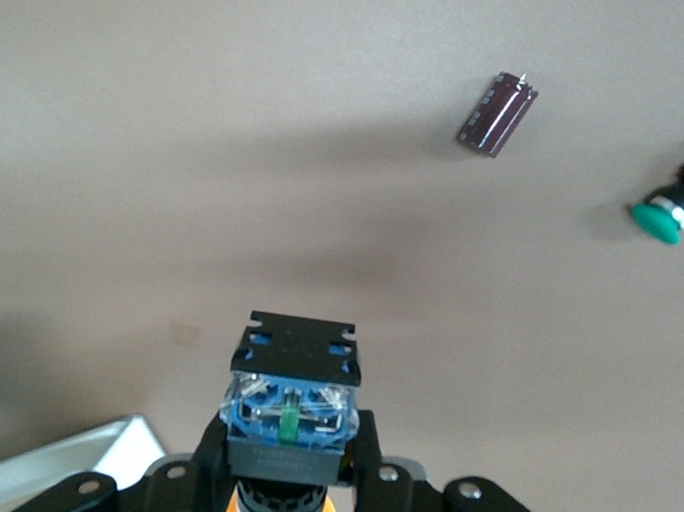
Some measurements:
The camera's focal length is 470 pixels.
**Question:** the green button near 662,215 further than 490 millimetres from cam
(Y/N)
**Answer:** N

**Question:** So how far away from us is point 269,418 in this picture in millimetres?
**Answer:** About 128 millimetres.

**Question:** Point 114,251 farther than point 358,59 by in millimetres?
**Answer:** 63 millimetres behind.

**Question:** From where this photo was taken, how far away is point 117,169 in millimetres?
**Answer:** 377 millimetres from the camera.

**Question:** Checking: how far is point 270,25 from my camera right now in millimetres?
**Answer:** Maybe 335 millimetres.

